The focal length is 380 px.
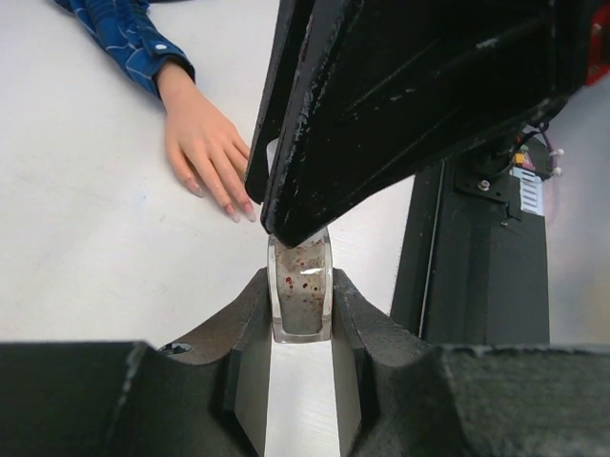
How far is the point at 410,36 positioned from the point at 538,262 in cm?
43.0

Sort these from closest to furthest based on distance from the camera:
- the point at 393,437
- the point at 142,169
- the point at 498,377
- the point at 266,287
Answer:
the point at 498,377 < the point at 393,437 < the point at 266,287 < the point at 142,169

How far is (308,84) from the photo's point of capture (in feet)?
0.268

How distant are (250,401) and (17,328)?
0.373 metres

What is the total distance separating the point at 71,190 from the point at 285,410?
336 mm

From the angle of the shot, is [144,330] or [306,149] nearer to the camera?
[306,149]

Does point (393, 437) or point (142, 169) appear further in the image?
point (142, 169)

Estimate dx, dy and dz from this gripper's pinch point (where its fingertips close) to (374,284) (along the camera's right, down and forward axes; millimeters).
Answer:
(73, 36, 252)

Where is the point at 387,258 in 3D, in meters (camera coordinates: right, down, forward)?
(0.089, 0.027, 0.418)

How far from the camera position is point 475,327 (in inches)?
15.03

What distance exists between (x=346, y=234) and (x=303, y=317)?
31.0 centimetres

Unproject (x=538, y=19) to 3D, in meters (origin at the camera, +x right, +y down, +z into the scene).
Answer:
(0.048, -0.044, 0.076)

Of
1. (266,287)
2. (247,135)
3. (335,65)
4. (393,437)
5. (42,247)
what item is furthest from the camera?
(247,135)

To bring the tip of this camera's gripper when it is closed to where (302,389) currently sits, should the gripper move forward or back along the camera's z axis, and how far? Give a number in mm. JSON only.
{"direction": "forward", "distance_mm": 193}

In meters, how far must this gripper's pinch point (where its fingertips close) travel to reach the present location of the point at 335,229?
0.283

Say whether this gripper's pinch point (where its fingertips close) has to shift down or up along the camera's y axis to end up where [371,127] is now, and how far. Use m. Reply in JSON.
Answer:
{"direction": "up", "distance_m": 0.043}

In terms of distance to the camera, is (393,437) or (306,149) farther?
(306,149)

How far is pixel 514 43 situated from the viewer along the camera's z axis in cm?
8.1

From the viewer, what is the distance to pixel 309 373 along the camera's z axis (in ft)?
1.147

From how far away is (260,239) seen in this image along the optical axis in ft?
1.358

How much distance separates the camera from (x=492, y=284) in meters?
0.407

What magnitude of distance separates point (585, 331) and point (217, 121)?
47.2 cm

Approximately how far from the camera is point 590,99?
1.919 ft

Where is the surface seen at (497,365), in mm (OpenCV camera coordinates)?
(17, 12, 33)

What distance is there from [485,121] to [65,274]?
0.409 metres

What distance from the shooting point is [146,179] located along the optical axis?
43.8 cm

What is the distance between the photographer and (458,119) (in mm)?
96
